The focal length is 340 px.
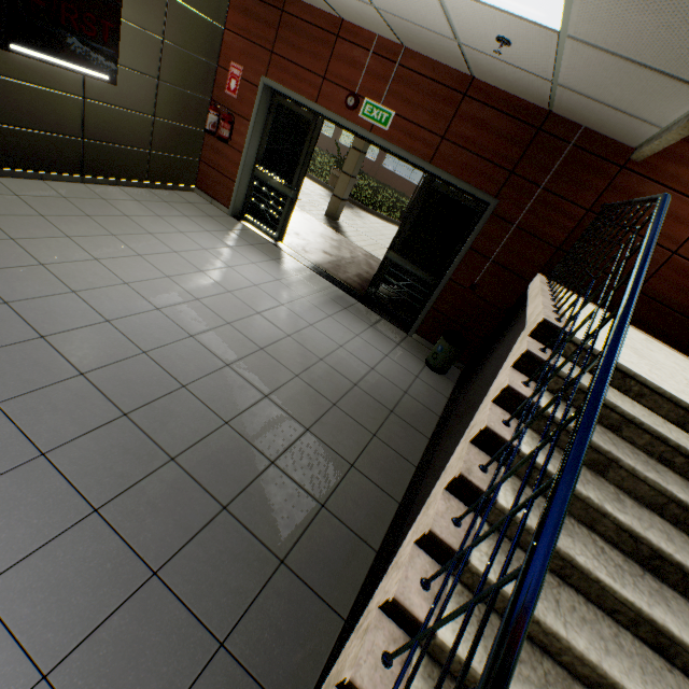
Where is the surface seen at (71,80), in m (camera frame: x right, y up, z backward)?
(-3.41, 3.30, -4.30)

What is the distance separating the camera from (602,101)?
2.99 m

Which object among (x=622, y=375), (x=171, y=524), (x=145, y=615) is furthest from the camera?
(x=622, y=375)

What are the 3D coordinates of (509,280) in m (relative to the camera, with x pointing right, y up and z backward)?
(2.25, 0.87, -4.69)

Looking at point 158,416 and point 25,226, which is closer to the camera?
point 158,416

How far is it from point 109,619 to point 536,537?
194 cm

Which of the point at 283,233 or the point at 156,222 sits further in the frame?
the point at 283,233

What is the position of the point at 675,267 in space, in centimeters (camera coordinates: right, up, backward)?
(373, 87, -388)

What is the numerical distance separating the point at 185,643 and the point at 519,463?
182cm

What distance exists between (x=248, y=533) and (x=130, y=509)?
2.31 ft

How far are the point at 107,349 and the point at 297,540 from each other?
218 centimetres

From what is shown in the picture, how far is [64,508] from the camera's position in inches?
74.9

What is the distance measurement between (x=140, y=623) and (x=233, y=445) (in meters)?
1.15

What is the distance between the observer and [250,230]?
634 centimetres

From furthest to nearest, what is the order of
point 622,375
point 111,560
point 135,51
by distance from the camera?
point 135,51, point 622,375, point 111,560

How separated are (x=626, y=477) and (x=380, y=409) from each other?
2141 millimetres

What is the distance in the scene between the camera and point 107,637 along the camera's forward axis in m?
1.59

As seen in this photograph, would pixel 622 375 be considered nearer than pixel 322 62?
Yes

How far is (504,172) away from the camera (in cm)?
434

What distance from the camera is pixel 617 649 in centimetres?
162

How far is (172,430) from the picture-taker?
8.36ft

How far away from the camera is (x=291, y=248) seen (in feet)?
21.4

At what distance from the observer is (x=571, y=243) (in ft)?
14.0
